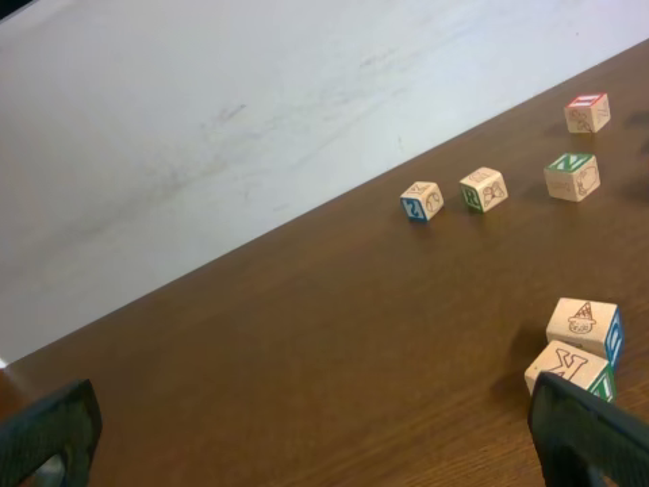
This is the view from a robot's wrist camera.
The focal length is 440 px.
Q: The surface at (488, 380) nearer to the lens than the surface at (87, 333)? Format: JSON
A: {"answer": true}
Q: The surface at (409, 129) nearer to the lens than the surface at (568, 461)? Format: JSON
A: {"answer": false}
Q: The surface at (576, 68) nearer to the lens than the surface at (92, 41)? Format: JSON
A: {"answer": false}
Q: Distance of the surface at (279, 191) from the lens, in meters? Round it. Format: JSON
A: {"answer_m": 0.62}
